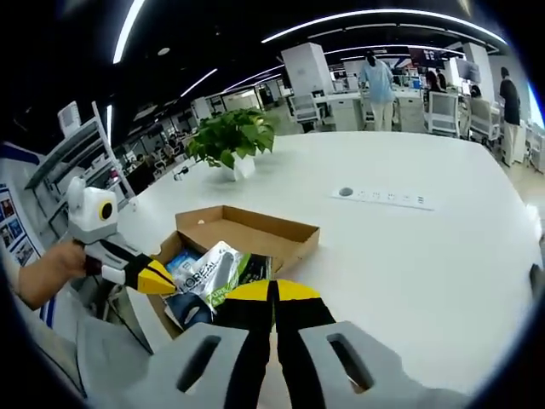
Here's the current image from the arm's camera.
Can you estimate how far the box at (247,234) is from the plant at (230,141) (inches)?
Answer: 15.2 inches.
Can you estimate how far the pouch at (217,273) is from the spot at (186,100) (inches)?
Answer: 284.5 inches.
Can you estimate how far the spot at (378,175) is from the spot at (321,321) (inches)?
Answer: 20.7 inches.
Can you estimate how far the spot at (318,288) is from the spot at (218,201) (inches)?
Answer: 19.5 inches.
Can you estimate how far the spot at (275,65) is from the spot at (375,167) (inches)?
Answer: 241.8 inches.
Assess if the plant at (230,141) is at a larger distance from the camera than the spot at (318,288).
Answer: Yes.
